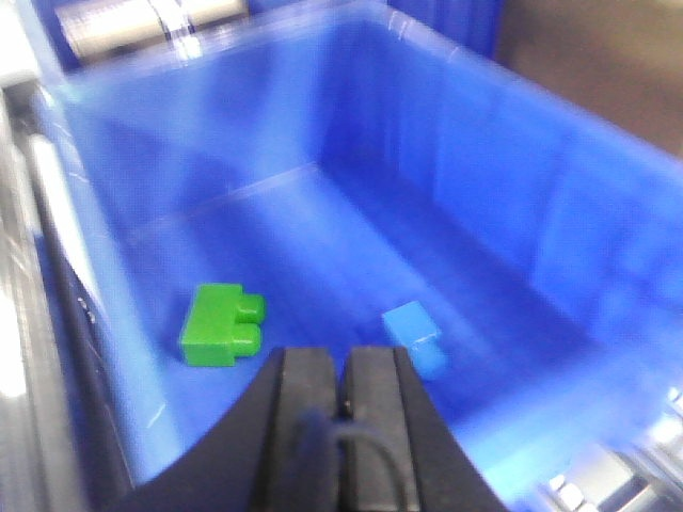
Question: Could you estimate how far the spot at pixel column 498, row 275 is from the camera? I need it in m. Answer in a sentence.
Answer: The spot at pixel column 498, row 275 appears at a camera distance of 0.450 m.

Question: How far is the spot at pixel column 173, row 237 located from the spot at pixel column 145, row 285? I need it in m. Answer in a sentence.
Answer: The estimated distance from the spot at pixel column 145, row 285 to the spot at pixel column 173, row 237 is 0.070 m.

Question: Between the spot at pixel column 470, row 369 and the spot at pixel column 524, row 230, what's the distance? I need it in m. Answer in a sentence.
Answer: As the crow flies, the spot at pixel column 470, row 369 to the spot at pixel column 524, row 230 is 0.121 m.

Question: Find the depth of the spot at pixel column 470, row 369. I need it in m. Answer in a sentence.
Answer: The camera is separated from the spot at pixel column 470, row 369 by 0.388 m.

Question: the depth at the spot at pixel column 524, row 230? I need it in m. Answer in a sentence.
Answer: The range from the camera to the spot at pixel column 524, row 230 is 0.425 m.

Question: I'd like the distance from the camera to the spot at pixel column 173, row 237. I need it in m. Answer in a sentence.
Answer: From where the picture was taken, the spot at pixel column 173, row 237 is about 0.536 m away.

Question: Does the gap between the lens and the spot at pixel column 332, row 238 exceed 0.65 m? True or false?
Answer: false

